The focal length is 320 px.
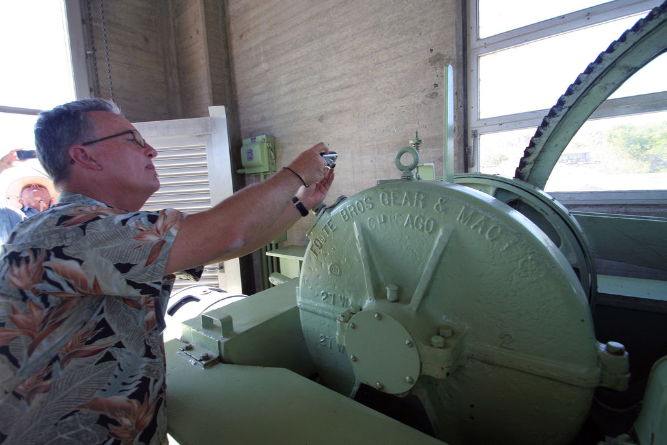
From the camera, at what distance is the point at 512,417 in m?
0.83

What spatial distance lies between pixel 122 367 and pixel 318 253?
2.08 feet

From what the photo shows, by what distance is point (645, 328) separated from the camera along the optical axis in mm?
1271

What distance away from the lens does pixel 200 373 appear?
3.76ft

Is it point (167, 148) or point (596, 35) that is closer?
point (596, 35)

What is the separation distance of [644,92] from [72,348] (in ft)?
9.39

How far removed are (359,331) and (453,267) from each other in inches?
12.6

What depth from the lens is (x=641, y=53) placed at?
105cm

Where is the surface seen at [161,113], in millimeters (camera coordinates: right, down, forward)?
(-2315, -1476, 4359)

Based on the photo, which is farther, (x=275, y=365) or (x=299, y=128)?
(x=299, y=128)

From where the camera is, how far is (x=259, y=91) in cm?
391

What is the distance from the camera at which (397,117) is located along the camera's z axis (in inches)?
110

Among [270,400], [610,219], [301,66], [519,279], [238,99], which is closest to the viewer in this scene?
[519,279]

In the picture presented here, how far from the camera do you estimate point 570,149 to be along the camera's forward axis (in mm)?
2164

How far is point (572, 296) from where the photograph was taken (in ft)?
2.34

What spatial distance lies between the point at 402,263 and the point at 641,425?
0.63 m

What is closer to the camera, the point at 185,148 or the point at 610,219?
the point at 610,219

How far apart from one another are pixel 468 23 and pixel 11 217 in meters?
3.51

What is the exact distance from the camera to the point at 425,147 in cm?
265

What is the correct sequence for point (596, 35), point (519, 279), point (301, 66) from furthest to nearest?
point (301, 66) > point (596, 35) > point (519, 279)

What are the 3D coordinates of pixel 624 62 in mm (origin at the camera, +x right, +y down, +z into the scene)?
(982, -539, 1091)

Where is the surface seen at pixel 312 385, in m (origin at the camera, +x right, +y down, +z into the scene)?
(-0.06, 0.51, 1.02)

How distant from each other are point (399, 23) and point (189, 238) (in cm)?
269
